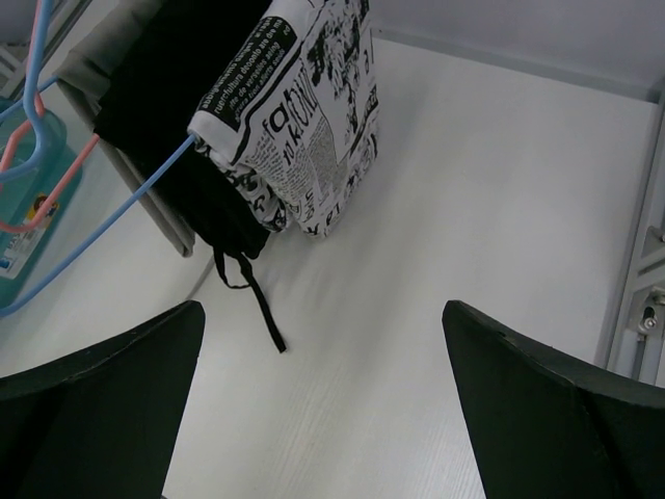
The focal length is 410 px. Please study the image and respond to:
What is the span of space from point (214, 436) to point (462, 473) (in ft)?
0.941

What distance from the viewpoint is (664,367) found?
16.07 inches

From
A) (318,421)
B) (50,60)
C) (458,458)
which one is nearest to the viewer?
(458,458)

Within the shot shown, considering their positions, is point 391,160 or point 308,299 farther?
point 391,160

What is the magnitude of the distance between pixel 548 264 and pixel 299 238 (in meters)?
0.313

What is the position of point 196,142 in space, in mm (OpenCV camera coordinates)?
(-88, -71, 263)

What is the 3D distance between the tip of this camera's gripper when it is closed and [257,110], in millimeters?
192

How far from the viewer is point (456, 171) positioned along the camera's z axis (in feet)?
1.790

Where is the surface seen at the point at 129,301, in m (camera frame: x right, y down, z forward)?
(-0.282, 0.068, 0.562)

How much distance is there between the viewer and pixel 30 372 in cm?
8.3

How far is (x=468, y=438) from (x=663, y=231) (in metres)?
0.312

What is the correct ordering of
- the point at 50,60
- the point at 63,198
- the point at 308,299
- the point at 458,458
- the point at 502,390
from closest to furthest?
the point at 502,390 → the point at 458,458 → the point at 308,299 → the point at 63,198 → the point at 50,60

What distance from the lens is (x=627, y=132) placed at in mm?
524

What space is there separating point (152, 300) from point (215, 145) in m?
0.368

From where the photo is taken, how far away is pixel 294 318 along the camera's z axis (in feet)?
1.696

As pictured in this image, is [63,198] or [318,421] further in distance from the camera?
[63,198]

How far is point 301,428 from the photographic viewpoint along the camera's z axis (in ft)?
1.552

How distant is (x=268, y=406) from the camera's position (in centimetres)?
48.7

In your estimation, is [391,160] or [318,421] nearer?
[318,421]

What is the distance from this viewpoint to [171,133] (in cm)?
31.5

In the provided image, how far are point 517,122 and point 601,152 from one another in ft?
0.363

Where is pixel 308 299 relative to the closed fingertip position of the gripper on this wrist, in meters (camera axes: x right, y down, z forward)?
(-0.027, 0.040, 0.373)

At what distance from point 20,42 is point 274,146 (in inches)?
29.37

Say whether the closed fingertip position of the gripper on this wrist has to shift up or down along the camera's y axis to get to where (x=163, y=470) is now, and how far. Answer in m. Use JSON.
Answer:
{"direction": "down", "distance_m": 0.041}

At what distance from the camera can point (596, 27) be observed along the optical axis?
0.502 metres

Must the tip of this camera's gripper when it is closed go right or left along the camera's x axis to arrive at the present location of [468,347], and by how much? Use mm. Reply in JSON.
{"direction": "right", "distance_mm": 45}

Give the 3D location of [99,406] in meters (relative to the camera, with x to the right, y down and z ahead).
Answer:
(-0.047, 0.031, 0.081)
